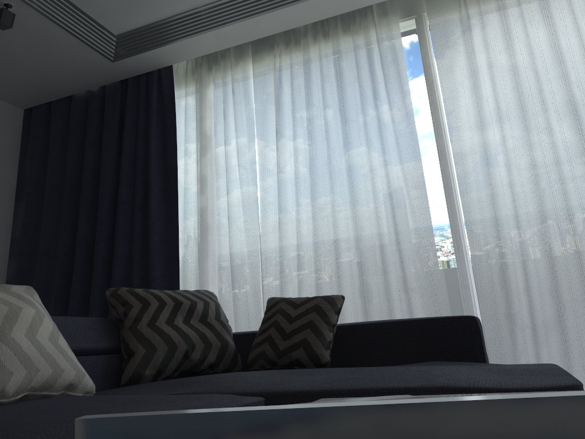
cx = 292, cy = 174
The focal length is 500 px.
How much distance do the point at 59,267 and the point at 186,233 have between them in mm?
1077

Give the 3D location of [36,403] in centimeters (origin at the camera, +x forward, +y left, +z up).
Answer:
(132, 67, -60)

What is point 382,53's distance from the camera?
11.0 ft

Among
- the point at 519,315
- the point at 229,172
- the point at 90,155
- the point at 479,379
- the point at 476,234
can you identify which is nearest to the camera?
the point at 479,379

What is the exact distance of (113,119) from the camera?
4011 millimetres

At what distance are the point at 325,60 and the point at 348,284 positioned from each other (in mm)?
1559

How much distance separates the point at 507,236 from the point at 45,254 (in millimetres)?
3296

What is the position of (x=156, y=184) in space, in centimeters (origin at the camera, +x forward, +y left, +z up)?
(370, 100, -8)

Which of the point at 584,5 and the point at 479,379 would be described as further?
the point at 584,5

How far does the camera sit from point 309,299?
2.39 meters

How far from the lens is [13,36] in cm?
345

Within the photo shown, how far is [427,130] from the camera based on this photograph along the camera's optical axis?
3224 millimetres

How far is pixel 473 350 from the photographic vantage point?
2096mm

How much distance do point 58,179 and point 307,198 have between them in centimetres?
214

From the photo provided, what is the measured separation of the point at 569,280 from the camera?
101 inches

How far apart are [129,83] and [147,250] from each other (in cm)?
136

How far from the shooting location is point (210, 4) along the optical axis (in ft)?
10.7

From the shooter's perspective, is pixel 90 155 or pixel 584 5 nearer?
pixel 584 5

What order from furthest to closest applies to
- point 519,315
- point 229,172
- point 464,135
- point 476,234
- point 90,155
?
point 90,155 → point 229,172 → point 464,135 → point 476,234 → point 519,315

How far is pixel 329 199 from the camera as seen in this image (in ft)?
10.6

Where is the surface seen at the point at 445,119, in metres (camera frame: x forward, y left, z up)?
(3.26, -0.99, 0.35)

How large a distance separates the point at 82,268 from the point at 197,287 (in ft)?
3.09

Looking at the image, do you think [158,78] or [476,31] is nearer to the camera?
[476,31]
